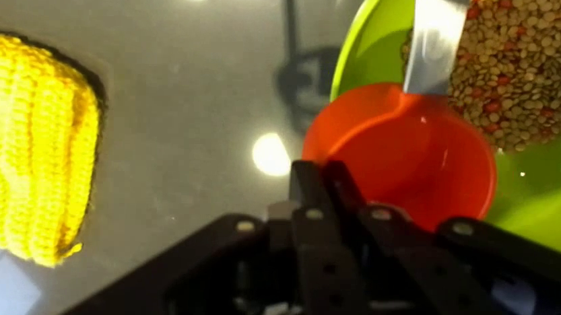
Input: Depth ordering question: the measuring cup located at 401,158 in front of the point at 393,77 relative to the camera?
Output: yes
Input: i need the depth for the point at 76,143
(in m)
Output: approx. 0.350 m
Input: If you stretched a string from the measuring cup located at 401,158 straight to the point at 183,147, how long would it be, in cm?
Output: approx. 20.6 cm
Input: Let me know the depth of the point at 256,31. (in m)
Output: approx. 0.315 m
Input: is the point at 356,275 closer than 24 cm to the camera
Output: yes
